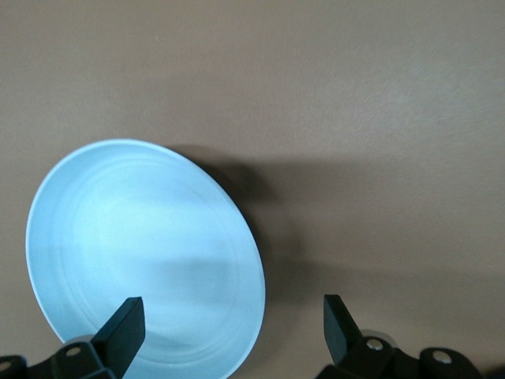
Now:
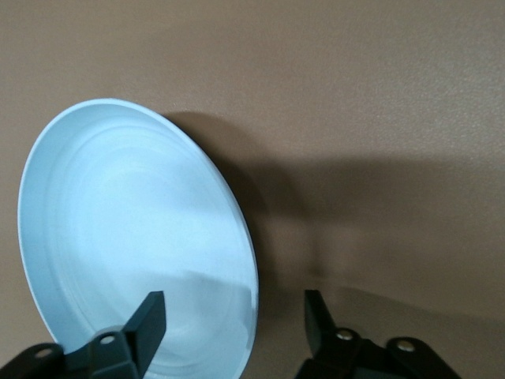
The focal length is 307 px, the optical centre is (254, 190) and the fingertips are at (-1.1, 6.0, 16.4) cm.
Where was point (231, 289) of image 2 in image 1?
[234, 268]
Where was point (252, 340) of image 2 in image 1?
[259, 313]
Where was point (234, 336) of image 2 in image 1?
[244, 313]
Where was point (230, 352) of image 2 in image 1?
[242, 328]
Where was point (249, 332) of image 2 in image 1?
[259, 307]
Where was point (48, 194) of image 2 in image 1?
[55, 213]
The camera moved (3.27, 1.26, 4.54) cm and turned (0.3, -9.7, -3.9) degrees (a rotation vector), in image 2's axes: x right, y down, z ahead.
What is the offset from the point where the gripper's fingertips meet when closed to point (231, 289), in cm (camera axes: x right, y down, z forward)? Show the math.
Match in image 1: (234, 268)
Lens distortion: small
With the camera's turn undone = (234, 268) rotated by (-0.3, 9.7, 3.9) degrees = (281, 270)
Disparity in x = 281 − 231 = 50 px
Pixels from centre = 281 − 254 = 27 px
Depth = (focal length × move right − pixels from centre × move ahead) ÷ disparity = (307 × 3.27 − 27 × 4.54) ÷ 50 = (1003.89 − 122.58) ÷ 50 = 881.31 ÷ 50 = 17.6 cm
Right of the camera = (x − centre x) × depth ÷ focal length = (231 − 254) × 17.6 ÷ 307 = -1.3 cm
Down from the camera = (y − centre y) × depth ÷ focal length = (289 − 190) × 17.6 ÷ 307 = 5.7 cm
From the fingertips = (right, down, depth) − fingertips = (-1.3, 5.7, 17.6) − (-1.1, 6.0, 16.4) = (-0.2, -0.3, 1.2) cm
Is that point where the fingertips would close? maybe
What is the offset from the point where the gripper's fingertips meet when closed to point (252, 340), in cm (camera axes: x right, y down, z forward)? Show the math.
Match in image 1: (259, 313)
Lens distortion: small
With the camera's turn undone = (259, 313) rotated by (-0.3, 9.7, 3.9) degrees = (303, 319)
Disparity in x = 303 − 252 = 51 px
Pixels from centre = 303 − 254 = 49 px
Depth = (focal length × move right − pixels from centre × move ahead) ÷ disparity = (307 × 3.27 − 49 × 4.54) ÷ 51 = (1003.89 − 222.46) ÷ 51 = 781.43 ÷ 51 = 15.3 cm
Right of the camera = (x − centre x) × depth ÷ focal length = (252 − 254) × 15.3 ÷ 307 = -0.1 cm
Down from the camera = (y − centre y) × depth ÷ focal length = (340 − 190) × 15.3 ÷ 307 = 7.5 cm
From the fingertips = (right, down, depth) − fingertips = (-0.1, 7.5, 15.3) − (-1.1, 6.0, 16.4) = (1.0, 1.5, -1.1) cm
Is that point where the fingertips would close? maybe
